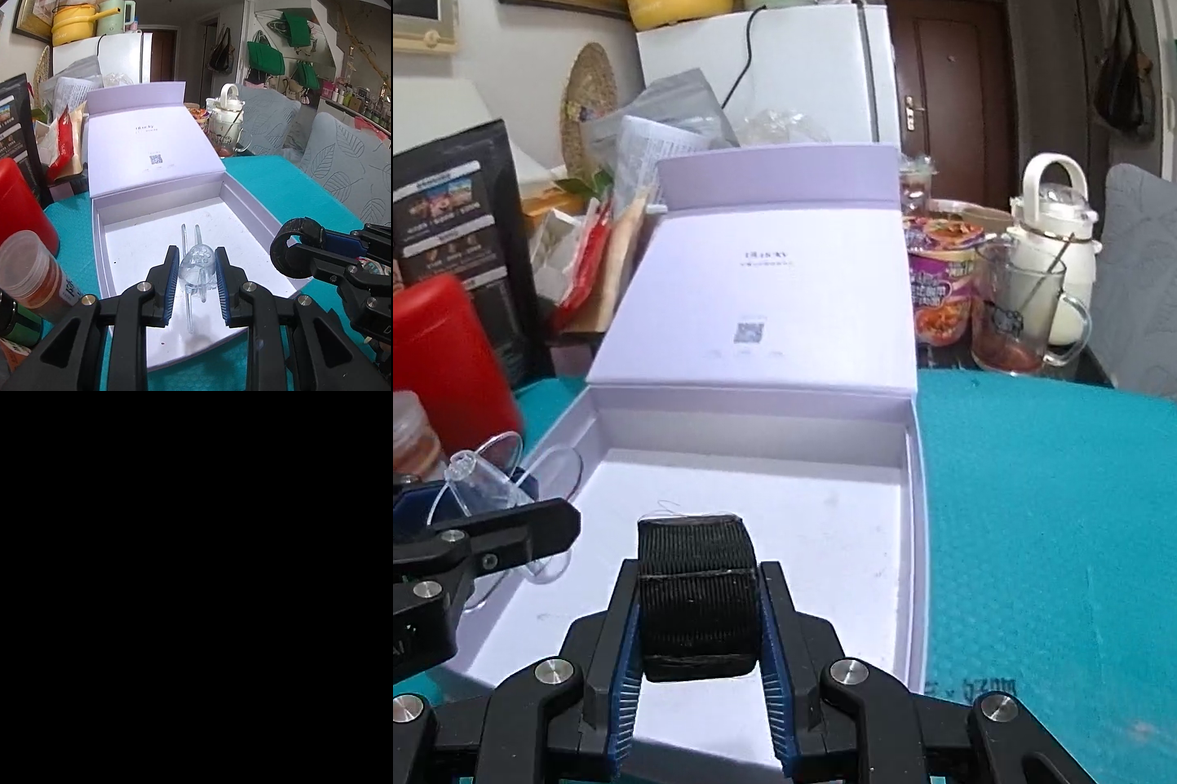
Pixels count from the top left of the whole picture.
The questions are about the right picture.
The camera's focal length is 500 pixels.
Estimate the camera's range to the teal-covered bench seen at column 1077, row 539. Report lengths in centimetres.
26.1

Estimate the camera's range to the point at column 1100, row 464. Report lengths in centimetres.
30.8

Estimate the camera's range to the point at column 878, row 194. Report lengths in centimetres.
42.8

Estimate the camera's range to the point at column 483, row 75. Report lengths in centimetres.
53.7

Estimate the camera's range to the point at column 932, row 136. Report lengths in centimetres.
331.9

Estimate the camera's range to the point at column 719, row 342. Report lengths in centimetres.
33.9

